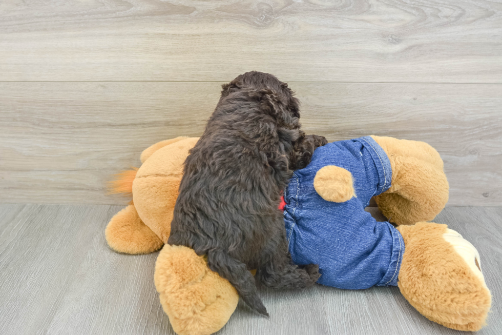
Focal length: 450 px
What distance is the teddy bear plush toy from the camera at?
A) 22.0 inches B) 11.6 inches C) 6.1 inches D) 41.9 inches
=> A
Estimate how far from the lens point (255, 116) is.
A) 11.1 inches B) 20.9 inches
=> B
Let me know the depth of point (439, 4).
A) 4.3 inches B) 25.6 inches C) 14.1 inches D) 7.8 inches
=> B
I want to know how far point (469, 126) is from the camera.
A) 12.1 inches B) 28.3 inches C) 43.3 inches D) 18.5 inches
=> B
